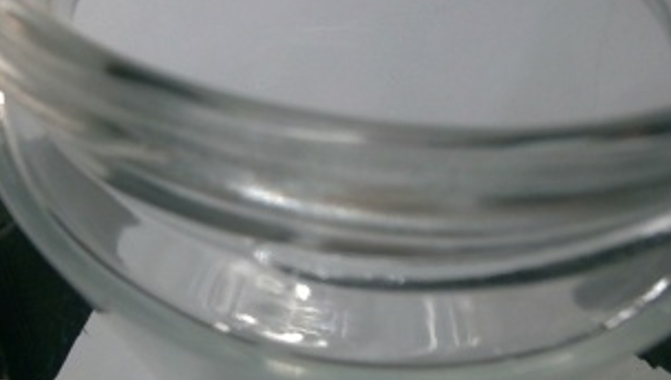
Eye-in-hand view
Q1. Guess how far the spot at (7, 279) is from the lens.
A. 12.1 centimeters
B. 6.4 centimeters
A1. B

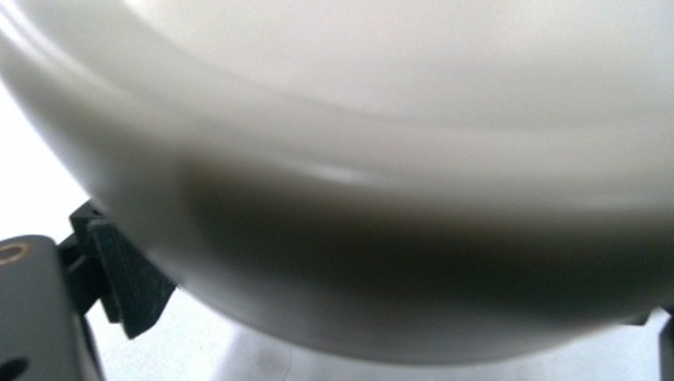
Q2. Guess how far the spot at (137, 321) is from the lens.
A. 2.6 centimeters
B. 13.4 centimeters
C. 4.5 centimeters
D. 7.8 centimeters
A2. D

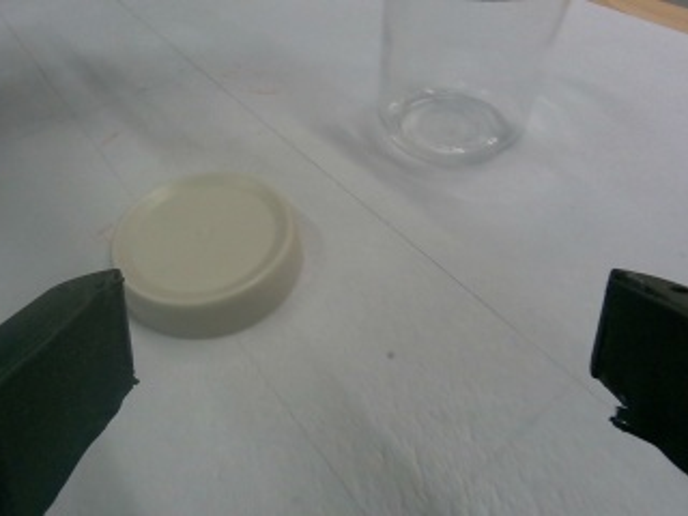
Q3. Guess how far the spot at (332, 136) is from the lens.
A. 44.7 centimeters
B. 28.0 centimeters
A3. B

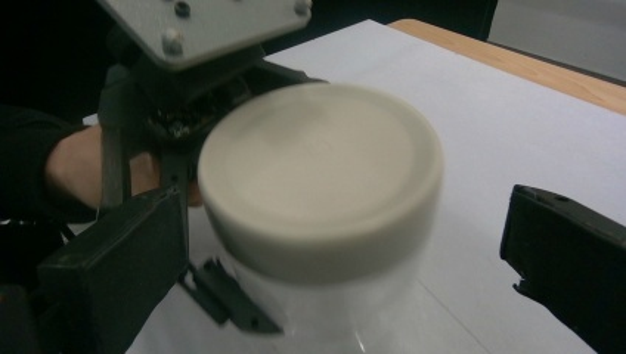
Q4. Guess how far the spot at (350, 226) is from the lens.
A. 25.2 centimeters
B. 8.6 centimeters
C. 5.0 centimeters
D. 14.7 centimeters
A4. B

